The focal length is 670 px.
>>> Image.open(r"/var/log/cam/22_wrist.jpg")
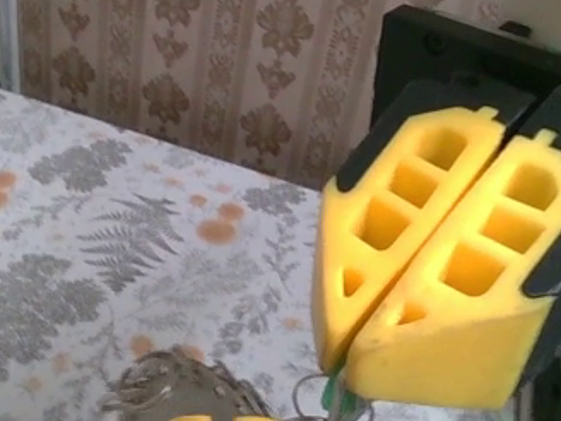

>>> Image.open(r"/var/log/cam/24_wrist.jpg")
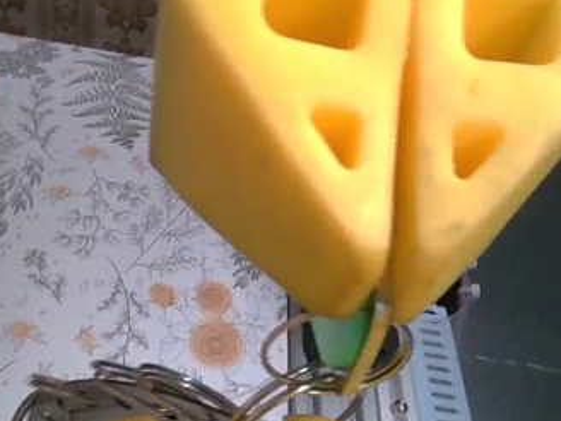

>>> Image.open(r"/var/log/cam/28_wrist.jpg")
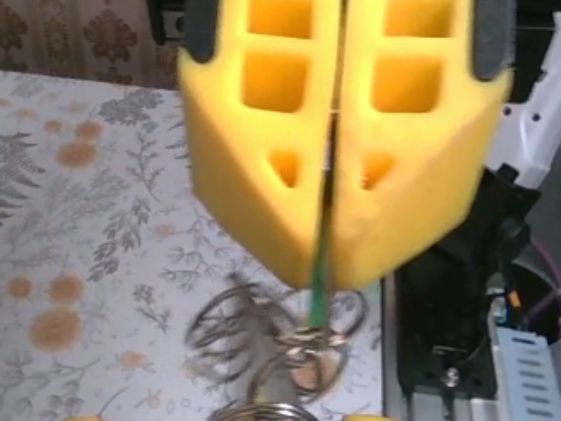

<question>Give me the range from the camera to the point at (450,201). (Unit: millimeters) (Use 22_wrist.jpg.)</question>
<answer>144 millimeters</answer>
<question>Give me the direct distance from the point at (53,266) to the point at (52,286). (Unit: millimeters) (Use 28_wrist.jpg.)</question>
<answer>23 millimeters</answer>
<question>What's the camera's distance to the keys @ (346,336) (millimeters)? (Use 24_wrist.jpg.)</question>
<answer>78 millimeters</answer>
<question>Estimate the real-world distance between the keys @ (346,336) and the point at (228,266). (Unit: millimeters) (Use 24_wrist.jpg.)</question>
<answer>456 millimeters</answer>
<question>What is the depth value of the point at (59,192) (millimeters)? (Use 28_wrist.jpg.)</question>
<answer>623 millimeters</answer>
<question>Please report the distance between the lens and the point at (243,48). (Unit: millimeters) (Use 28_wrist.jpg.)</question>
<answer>108 millimeters</answer>
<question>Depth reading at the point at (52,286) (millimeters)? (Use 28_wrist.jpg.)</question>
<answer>542 millimeters</answer>
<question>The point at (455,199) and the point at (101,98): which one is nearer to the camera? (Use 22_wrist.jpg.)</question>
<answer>the point at (455,199)</answer>
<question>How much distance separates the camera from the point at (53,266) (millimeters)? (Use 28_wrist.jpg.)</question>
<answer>558 millimeters</answer>
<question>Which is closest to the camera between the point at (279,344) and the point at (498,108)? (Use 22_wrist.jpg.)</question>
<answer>the point at (498,108)</answer>
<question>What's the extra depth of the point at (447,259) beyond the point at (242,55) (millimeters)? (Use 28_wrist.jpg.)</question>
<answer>397 millimeters</answer>
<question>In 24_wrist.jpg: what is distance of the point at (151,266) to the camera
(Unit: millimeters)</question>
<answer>512 millimeters</answer>
